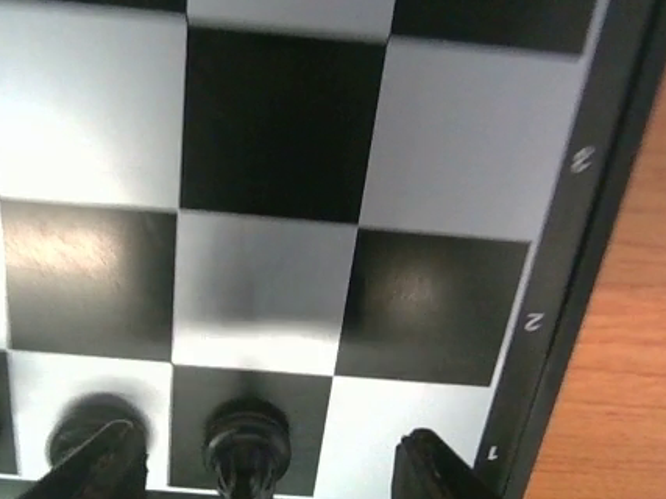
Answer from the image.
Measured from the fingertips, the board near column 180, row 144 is 5 centimeters away.
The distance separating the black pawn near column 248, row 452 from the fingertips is 2 centimeters.
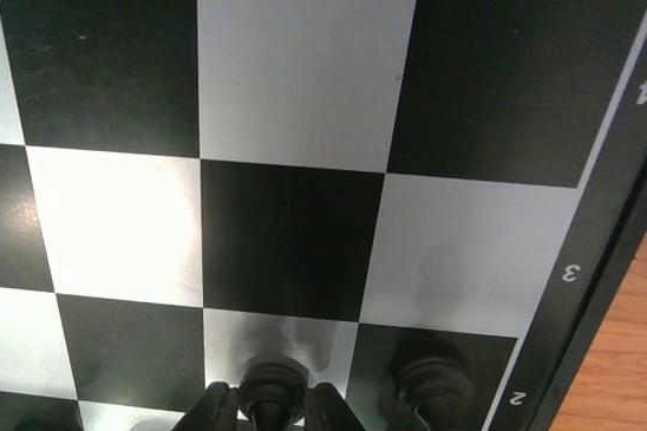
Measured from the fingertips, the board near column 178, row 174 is 5 centimeters away.
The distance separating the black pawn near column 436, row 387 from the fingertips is 3 centimeters.
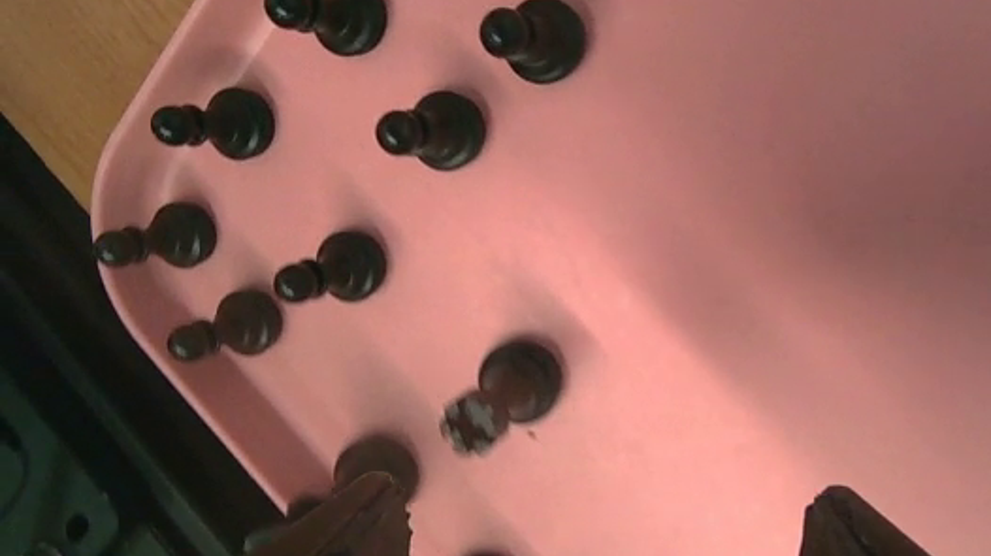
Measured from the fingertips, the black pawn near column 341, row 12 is 11 centimeters away.
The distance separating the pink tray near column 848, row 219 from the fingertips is 7 centimeters.
